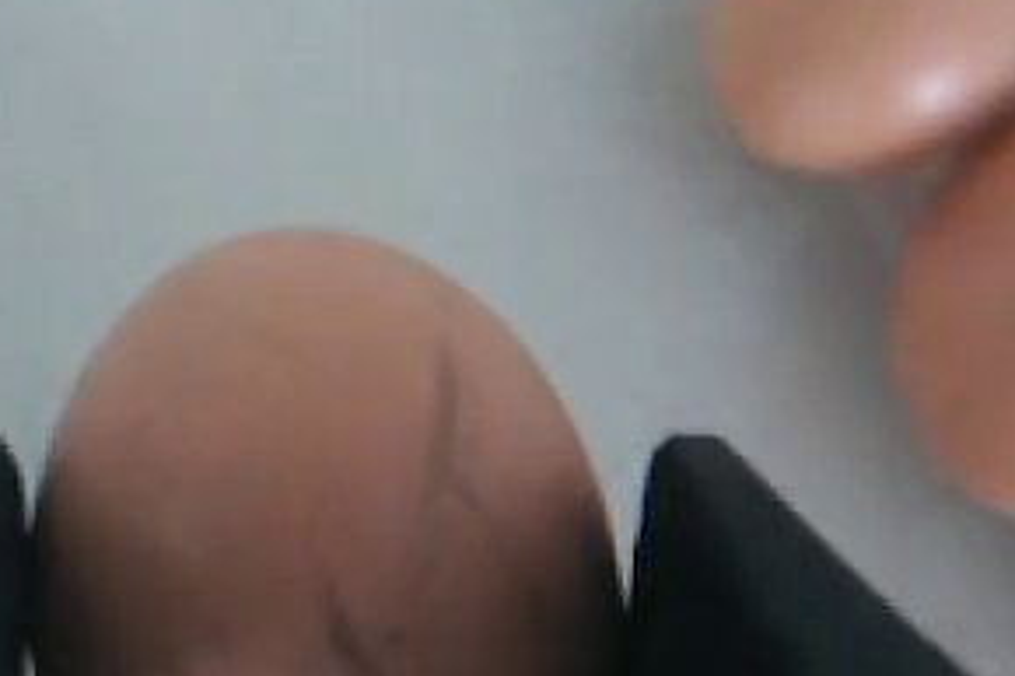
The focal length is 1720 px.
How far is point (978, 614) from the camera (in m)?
0.25
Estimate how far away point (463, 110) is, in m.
0.25
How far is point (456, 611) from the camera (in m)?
0.10
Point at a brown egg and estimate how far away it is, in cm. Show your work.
Position in the image: (330, 586)
Endpoints: (40, 619), (617, 619)
Apparent span = 617 - 40 = 577 px
True span ≈ 3.7 cm
Distance from the camera = focal length × true span / apparent span = 1720 × 3.7 / 577 = 11.0 cm
